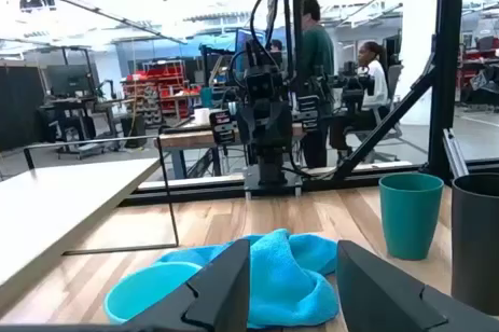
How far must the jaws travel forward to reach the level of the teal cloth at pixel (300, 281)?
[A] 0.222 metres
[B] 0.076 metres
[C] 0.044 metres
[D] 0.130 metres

[A] 0.222 metres

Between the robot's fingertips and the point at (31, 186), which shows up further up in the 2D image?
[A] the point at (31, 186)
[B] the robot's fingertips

[A] the point at (31, 186)

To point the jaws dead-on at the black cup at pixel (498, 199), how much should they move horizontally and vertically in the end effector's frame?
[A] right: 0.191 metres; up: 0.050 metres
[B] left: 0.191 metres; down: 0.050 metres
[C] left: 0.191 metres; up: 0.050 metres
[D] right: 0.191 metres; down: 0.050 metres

[D] right: 0.191 metres; down: 0.050 metres

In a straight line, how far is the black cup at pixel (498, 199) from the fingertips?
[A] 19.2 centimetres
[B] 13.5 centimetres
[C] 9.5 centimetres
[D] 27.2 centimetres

[D] 27.2 centimetres

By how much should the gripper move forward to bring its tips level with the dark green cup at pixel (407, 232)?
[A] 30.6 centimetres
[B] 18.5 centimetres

[A] 30.6 centimetres

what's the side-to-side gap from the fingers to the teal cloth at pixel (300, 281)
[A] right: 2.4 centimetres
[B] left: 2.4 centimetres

[A] right: 2.4 centimetres

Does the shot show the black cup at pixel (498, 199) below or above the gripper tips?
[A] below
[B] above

[B] above

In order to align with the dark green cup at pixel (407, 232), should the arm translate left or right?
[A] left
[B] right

[B] right

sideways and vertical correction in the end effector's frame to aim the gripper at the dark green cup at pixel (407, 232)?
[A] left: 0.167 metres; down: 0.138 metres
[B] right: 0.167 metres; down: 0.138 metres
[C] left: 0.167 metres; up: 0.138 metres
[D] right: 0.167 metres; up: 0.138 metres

[B] right: 0.167 metres; down: 0.138 metres

